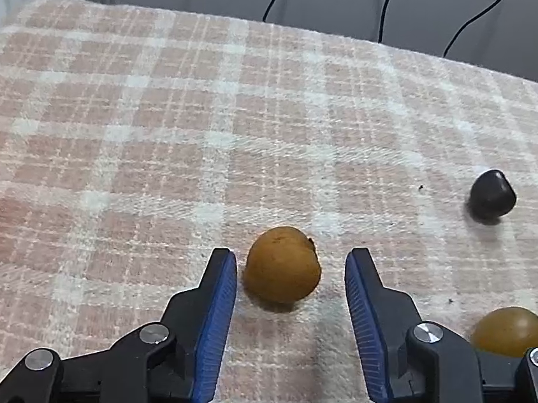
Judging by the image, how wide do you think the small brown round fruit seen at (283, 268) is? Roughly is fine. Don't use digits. twenty-five millimetres
